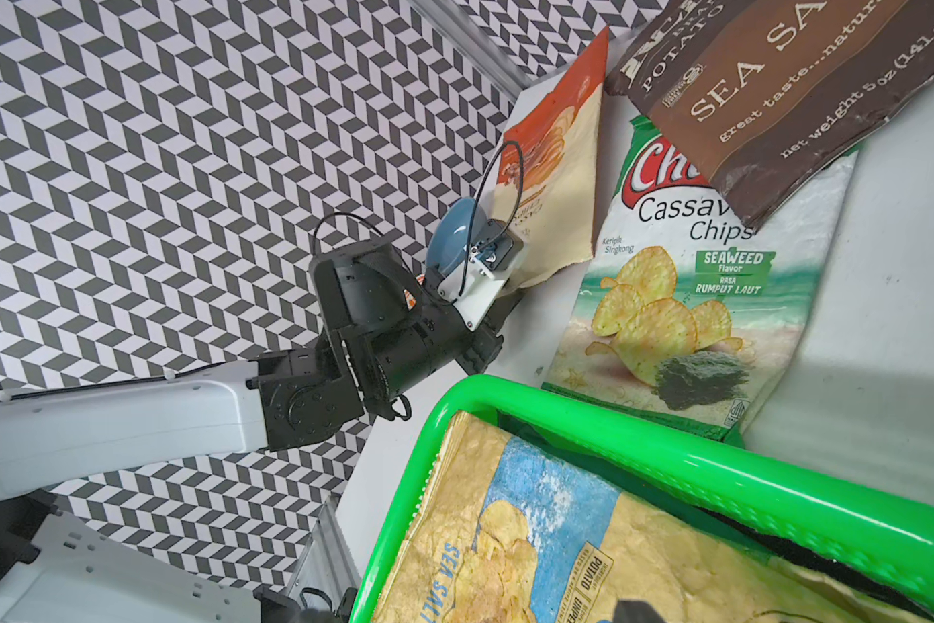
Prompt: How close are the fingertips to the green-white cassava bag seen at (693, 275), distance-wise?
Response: It's 0.31 m.

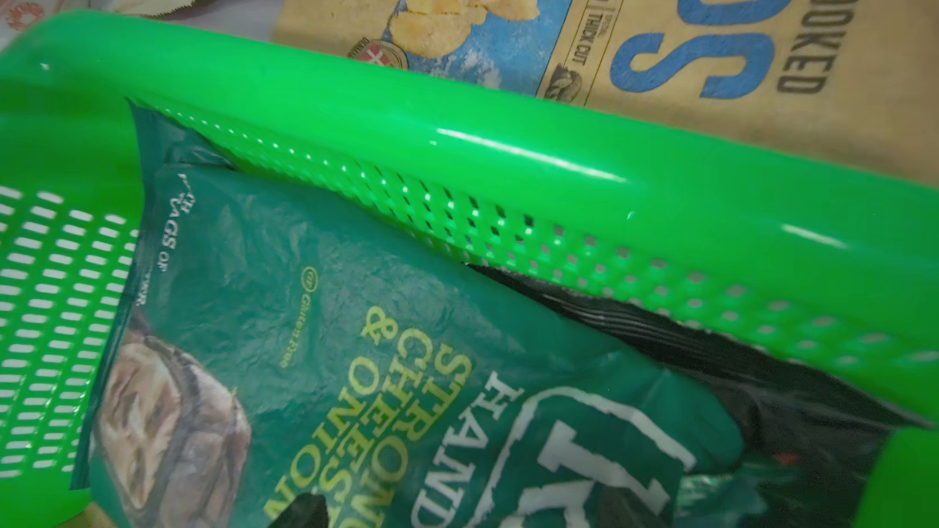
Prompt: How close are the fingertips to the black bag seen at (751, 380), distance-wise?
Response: It's 0.09 m.

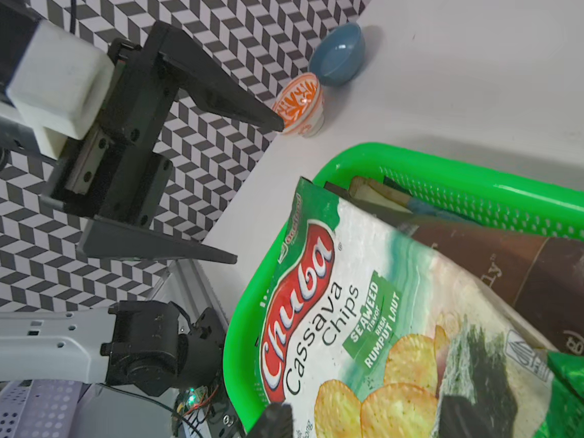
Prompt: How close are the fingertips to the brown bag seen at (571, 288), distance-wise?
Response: It's 0.14 m.

